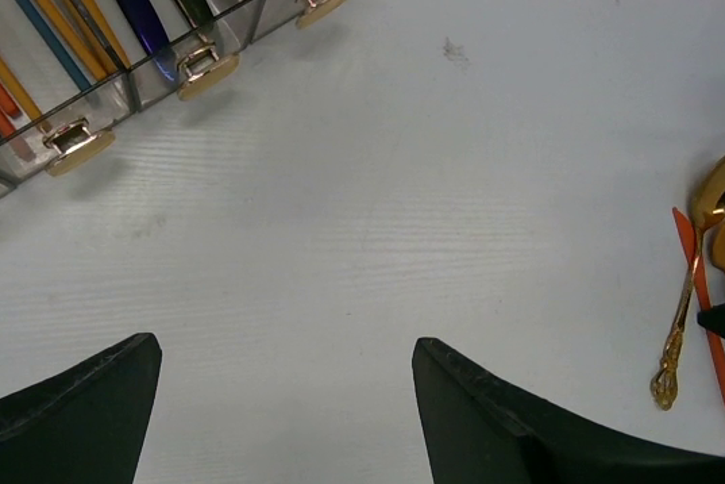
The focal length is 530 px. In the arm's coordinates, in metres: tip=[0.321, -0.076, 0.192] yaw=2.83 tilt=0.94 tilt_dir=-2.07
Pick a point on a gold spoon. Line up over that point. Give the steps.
Gold spoon: at (717, 196)
Spot straight below the gripper: (224, 323)
Offset right in the image ≈ 0.346 m
Offset up in the image ≈ 0.089 m
Image right, in the arm's axes = (cos(yaw), sin(yaw)) = (cos(2.83), sin(2.83)) = (-0.952, 0.307)
Image up, in the arm's axes = (-sin(yaw), cos(yaw)) = (-0.307, -0.952)
Move = offset right · image right + offset up · image up = 0.346 · (-0.952, 0.307) + 0.089 · (-0.307, -0.952) = (-0.357, 0.021) m
New position = tip + move = (0.321, -0.076) + (-0.357, 0.021) = (-0.036, -0.055) m
Distance to move = √((-0.357)² + 0.021²) = 0.358 m
Already lined up (within 0.02 m)? 0.358 ≥ 0.02, so no
